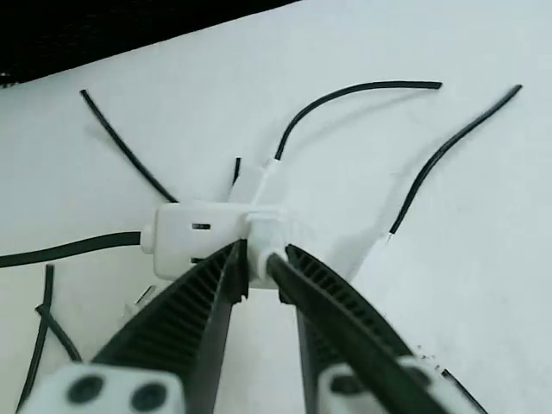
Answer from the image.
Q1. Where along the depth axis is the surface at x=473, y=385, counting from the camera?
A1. 7.7 inches

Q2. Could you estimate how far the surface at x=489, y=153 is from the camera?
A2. 9.3 inches

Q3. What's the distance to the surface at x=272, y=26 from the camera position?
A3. 12.4 inches

